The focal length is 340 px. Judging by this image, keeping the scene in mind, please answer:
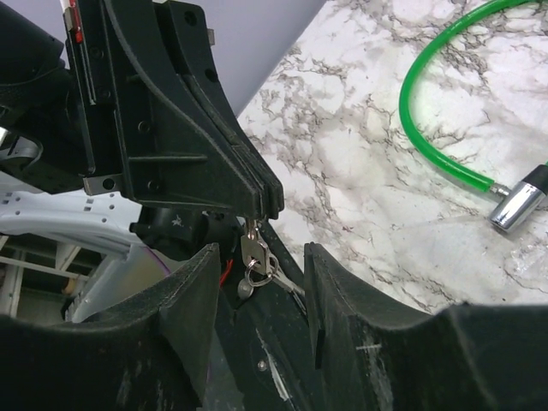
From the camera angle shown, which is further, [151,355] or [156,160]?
[156,160]

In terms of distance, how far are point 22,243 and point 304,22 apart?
8.355 ft

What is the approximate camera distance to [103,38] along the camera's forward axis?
0.16 metres

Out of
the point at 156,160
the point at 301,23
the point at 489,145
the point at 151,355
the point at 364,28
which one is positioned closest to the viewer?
the point at 151,355

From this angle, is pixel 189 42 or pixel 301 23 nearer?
pixel 189 42

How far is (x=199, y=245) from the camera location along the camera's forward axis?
448mm

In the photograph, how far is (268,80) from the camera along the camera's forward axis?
24.76 inches

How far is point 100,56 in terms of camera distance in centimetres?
15.7

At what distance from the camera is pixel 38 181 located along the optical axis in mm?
276

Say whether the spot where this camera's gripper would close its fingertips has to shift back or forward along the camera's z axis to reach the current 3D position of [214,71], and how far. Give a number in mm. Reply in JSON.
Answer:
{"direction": "forward", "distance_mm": 24}

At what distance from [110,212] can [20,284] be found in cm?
260.1

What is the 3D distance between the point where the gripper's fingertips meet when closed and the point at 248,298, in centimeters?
32.1

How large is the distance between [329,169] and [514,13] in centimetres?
25.4

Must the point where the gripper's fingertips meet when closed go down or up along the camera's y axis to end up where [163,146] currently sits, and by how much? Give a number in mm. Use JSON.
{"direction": "up", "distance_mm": 50}

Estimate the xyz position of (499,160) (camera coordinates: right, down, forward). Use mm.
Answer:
(204, -43, 304)

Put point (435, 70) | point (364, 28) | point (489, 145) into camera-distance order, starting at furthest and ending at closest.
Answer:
point (364, 28)
point (435, 70)
point (489, 145)

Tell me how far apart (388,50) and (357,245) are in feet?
0.90

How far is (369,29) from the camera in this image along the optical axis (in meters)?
0.49

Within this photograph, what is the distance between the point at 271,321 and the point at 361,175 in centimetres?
20.8

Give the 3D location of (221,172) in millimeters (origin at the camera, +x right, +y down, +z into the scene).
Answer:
(-24, -15, 144)

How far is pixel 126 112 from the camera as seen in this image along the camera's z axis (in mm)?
162

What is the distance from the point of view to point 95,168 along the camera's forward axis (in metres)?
0.17

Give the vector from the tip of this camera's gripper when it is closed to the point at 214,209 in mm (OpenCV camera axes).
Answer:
(-22, -19, 4)

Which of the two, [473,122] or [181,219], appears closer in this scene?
[473,122]

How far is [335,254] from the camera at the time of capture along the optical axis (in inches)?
15.23

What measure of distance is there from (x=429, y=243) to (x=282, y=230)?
19.5 centimetres

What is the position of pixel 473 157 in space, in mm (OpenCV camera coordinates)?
(189, -48, 321)
